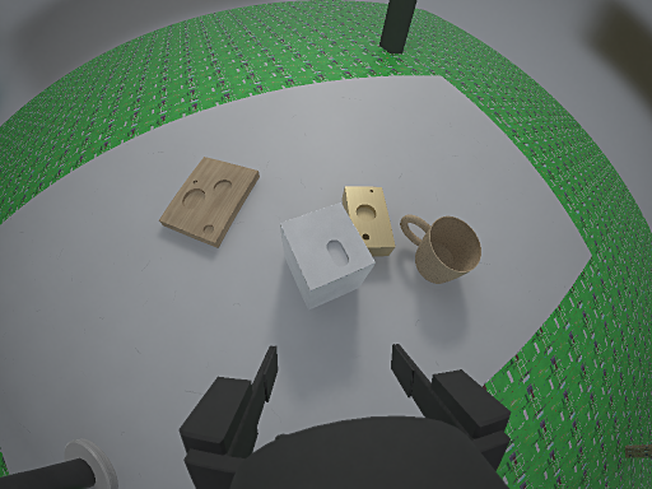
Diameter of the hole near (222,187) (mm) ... 27mm
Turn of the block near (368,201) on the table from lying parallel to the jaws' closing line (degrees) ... 86°
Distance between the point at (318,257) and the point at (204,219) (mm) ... 173mm
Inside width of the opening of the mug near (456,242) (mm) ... 69mm
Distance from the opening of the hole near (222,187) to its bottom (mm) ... 5mm
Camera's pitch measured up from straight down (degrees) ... 27°
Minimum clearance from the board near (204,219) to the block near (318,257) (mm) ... 82mm
